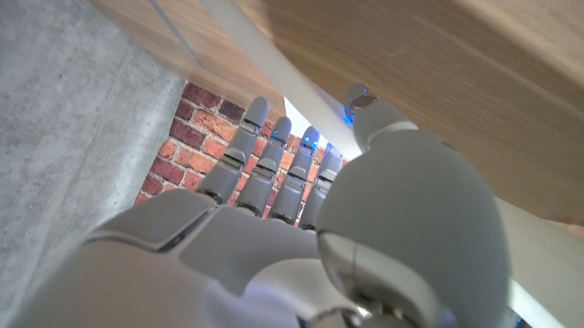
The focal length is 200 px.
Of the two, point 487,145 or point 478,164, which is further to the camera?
point 478,164

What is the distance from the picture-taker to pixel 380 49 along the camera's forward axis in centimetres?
18.8

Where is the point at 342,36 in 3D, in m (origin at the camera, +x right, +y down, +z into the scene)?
(0.044, -0.118, 0.192)

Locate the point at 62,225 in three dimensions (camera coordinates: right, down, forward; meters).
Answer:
(-0.642, 0.137, 0.557)

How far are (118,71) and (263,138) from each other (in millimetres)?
427

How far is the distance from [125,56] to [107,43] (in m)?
0.056

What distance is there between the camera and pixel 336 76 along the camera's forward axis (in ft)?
0.844

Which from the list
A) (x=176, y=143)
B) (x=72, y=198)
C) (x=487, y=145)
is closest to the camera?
(x=487, y=145)

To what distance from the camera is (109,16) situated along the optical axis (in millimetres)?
429

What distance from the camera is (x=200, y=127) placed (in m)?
0.721

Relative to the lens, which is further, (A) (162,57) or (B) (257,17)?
(A) (162,57)

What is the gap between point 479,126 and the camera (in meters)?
0.230

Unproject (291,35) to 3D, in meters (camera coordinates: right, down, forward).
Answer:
(-0.005, -0.137, 0.219)

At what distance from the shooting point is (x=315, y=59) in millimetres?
241

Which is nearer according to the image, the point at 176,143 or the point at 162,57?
the point at 162,57

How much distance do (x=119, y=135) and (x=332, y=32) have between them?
2.324ft

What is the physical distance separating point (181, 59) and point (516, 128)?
2.038ft

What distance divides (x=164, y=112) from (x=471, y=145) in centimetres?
83.7

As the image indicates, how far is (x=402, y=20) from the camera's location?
0.151 meters

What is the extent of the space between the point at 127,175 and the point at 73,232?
0.665 ft

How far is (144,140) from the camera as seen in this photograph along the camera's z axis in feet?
2.315

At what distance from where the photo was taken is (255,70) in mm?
368

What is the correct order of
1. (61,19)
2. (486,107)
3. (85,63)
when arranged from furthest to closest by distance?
(85,63) > (61,19) > (486,107)
